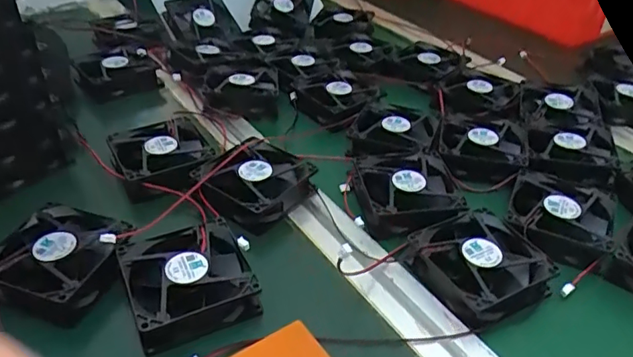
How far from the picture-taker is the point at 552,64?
683 mm

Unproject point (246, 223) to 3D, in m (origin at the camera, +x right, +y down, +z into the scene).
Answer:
(-0.056, 0.036, 0.421)

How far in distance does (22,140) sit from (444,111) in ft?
1.296

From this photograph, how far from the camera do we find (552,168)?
18.91 inches

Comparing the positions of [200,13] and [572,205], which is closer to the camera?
[572,205]

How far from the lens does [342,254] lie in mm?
314

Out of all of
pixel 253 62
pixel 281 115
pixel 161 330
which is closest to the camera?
pixel 161 330

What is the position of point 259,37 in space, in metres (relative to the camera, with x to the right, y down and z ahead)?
(-0.074, -0.183, 0.685)

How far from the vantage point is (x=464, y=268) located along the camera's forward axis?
388mm

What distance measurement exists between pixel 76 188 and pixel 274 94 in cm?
21.7

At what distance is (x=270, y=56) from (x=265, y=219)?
0.297 meters

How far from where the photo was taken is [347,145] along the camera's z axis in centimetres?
50.9

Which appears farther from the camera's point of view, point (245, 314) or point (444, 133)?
point (444, 133)

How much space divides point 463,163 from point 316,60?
9.70 inches

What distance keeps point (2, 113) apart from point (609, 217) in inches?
19.90

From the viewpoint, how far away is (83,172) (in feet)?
1.491

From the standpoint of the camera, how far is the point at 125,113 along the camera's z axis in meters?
0.598

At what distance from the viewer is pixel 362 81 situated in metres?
0.636

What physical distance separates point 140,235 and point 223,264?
6.5cm

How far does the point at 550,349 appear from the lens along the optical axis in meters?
0.378

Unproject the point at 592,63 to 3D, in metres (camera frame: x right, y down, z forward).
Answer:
(0.348, -0.145, 0.662)

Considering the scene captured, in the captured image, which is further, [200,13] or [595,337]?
[200,13]

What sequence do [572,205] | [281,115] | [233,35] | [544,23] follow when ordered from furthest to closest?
[544,23], [233,35], [281,115], [572,205]
